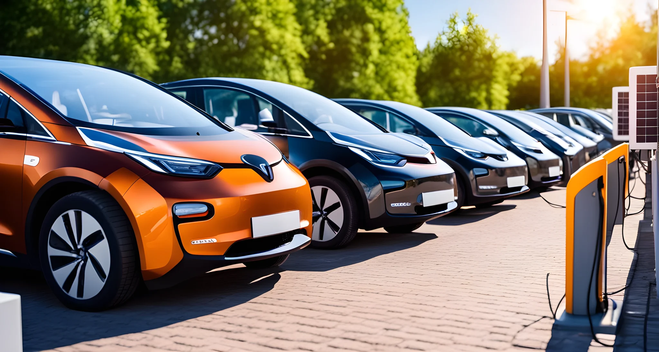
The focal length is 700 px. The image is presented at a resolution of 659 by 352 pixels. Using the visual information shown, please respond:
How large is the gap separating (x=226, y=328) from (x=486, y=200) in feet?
18.0

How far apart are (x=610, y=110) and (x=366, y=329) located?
2703 cm

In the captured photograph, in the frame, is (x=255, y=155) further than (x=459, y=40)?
No

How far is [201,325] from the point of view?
415 cm

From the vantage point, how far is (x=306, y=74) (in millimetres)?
49594

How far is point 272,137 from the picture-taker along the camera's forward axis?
22.5ft

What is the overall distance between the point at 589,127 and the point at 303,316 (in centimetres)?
1401

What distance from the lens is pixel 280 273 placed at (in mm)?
5535

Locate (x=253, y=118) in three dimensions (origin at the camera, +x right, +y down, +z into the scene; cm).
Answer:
(-78, -58, 710)

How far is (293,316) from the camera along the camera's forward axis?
4.30 m

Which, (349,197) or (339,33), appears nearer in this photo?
(349,197)

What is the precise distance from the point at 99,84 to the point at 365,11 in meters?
45.8

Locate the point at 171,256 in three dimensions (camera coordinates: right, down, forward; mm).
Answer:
(-959, 488, 4230)

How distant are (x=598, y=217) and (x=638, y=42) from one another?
268 feet

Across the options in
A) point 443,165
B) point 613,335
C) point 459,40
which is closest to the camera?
point 613,335

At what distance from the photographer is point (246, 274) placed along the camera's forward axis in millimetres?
5508

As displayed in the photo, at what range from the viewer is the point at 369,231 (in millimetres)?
8008

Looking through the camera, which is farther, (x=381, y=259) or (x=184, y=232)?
(x=381, y=259)

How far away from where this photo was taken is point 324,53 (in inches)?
1951

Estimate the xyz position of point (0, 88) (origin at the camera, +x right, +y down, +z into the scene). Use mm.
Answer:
(-2231, -595, 4723)

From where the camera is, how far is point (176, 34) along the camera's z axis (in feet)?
140

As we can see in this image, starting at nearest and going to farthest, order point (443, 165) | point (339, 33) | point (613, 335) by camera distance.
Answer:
point (613, 335) < point (443, 165) < point (339, 33)

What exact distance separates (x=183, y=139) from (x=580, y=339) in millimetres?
2731
